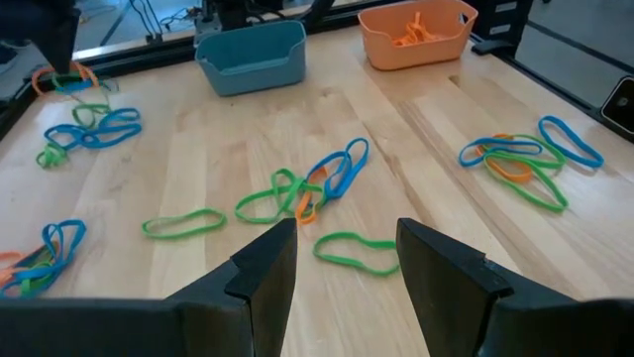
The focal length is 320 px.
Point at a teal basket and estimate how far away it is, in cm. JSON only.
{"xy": [250, 58], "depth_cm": 51.6}
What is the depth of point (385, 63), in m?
0.456
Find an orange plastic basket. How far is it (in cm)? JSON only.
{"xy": [448, 16], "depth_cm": 48.7}
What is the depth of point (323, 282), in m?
0.245
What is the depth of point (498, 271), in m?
0.069
